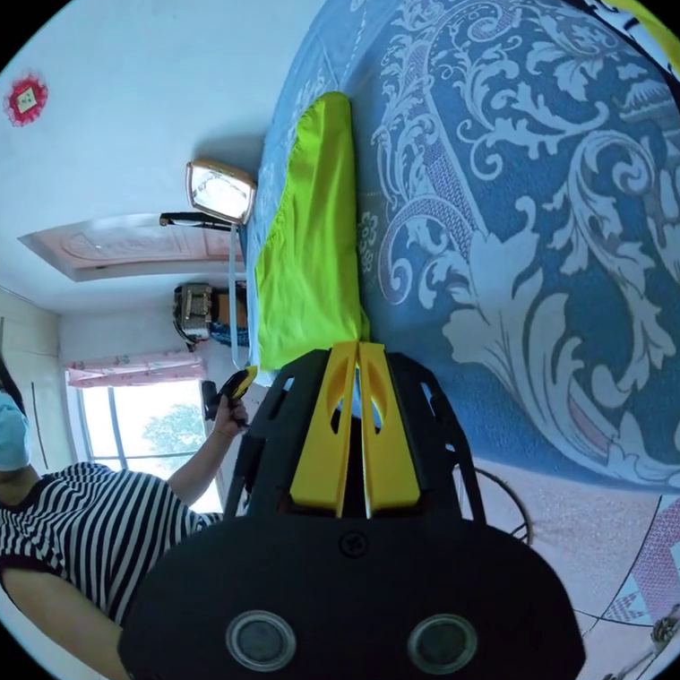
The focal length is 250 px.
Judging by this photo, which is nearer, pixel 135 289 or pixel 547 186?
pixel 547 186

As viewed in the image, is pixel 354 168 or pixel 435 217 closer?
pixel 435 217

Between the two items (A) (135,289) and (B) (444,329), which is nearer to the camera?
(B) (444,329)

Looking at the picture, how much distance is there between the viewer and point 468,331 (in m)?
0.119

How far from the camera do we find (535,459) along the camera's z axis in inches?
3.34

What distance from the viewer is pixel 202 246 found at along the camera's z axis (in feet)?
6.519

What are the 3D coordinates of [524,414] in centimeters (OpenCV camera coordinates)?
(8.1, 3.2, 8.9)

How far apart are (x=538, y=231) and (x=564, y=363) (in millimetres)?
56

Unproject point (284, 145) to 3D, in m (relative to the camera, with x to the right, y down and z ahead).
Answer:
(-0.159, -0.530, 0.565)

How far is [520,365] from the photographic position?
3.57 inches

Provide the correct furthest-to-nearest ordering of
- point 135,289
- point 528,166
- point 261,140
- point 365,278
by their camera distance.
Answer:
point 135,289 > point 261,140 > point 365,278 > point 528,166

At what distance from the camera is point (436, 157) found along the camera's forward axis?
13.1cm

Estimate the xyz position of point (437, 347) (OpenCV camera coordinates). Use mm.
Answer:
(57, 4, 140)

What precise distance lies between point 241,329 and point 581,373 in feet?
9.637

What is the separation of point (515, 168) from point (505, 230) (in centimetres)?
3.3

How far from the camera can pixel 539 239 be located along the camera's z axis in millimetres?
80

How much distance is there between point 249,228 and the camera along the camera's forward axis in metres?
1.239

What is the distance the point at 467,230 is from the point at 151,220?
2069 millimetres

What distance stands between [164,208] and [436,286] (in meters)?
1.758

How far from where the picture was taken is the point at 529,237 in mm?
84

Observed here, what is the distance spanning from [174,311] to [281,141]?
2.594 m

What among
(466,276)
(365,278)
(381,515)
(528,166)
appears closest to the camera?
(381,515)

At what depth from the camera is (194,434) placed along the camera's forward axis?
3228 mm
